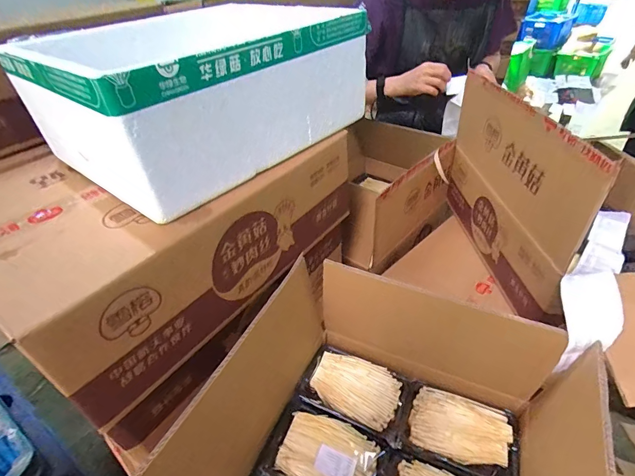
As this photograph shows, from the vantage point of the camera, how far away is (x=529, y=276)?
65.3 cm

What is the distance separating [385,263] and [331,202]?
0.319 m

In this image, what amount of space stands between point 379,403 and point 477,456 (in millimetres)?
169

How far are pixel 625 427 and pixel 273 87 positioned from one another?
1380 mm

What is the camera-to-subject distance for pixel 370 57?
1070 millimetres

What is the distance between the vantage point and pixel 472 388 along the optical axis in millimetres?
623

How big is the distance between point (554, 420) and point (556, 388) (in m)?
0.045

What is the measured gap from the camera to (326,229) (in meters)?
0.652

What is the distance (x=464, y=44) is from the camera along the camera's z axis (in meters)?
1.066

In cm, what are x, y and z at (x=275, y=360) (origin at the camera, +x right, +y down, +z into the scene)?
(-6.3, 18.7, 55.3)

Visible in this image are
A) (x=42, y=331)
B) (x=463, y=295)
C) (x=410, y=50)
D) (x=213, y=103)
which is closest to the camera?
(x=42, y=331)

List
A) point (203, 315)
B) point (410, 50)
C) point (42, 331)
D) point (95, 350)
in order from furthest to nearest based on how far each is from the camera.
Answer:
1. point (410, 50)
2. point (203, 315)
3. point (95, 350)
4. point (42, 331)

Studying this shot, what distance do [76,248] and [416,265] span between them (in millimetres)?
694

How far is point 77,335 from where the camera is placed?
34.3 centimetres

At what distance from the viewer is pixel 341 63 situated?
54.0cm

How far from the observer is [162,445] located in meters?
0.381

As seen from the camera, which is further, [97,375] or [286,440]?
[286,440]

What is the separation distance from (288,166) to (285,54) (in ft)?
0.457

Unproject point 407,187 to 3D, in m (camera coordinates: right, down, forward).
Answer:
(0.209, -0.116, 0.839)

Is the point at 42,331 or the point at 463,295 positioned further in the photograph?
the point at 463,295

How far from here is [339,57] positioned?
53.1cm

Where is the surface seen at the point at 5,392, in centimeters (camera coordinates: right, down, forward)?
(-118.9, 58.9, 141.5)

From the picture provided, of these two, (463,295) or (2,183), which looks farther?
(463,295)
